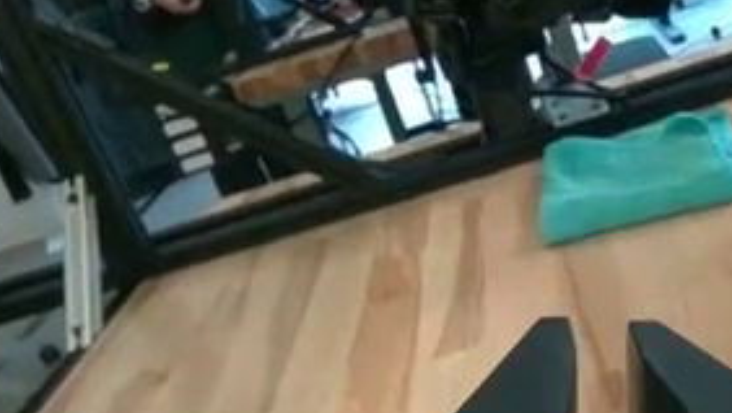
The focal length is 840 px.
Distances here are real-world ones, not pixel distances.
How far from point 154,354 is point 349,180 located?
22.2 cm

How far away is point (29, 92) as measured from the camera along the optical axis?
75.0 cm

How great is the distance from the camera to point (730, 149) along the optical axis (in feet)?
1.836

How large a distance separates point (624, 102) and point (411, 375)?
1.230 feet

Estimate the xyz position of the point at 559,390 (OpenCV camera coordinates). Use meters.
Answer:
(0.019, 0.018, 0.080)

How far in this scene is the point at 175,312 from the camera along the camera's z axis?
2.333ft

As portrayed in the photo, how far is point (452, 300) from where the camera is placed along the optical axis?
545 mm

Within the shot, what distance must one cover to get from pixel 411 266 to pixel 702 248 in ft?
0.718

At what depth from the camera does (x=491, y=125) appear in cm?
74.6

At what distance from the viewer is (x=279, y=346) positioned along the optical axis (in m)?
0.580

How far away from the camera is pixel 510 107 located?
0.734m

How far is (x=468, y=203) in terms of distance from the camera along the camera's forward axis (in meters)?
0.697

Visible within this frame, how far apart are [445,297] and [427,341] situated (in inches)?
2.10

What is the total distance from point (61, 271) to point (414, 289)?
41.9 centimetres

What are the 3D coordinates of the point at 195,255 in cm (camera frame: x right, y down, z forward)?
(-14.8, 4.5, 80.8)

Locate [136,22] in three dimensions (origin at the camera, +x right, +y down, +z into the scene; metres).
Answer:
(-0.516, -0.428, 2.101)

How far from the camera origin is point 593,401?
0.389 m

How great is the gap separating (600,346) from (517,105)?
0.346 meters
